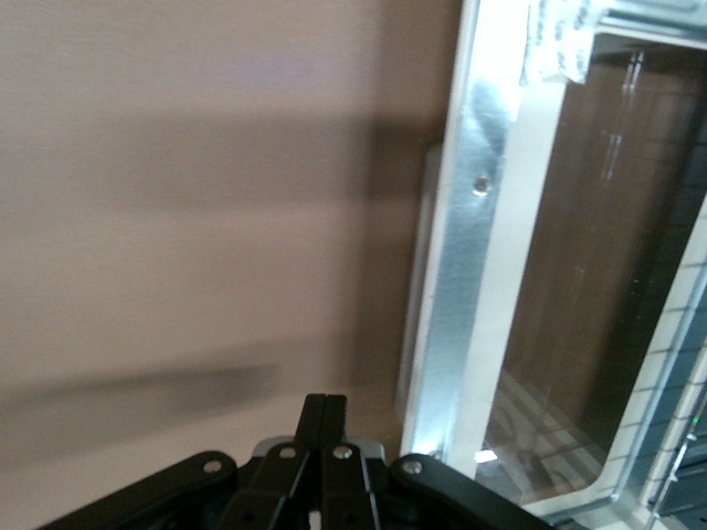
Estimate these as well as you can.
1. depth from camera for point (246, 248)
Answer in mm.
166
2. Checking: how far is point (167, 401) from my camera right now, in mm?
177
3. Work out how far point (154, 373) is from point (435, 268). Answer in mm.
119
